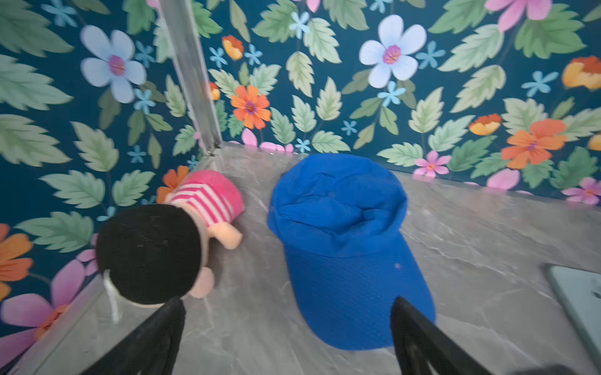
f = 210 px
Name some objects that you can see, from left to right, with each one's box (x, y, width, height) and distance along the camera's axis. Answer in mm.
1. plush doll: [96, 170, 148, 143]; 200 mm
2. blue baseball cap: [268, 154, 167, 196]; 295 mm

